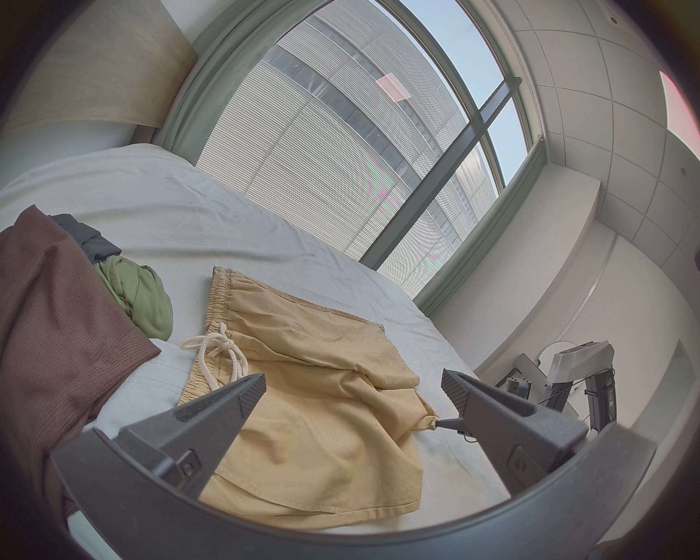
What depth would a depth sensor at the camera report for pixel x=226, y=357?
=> 0.18 meters.
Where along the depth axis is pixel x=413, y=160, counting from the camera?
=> 1.25 meters.
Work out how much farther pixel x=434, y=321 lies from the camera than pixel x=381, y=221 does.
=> My estimate is 0.55 meters.
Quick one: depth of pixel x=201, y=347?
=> Looks like 0.16 meters.
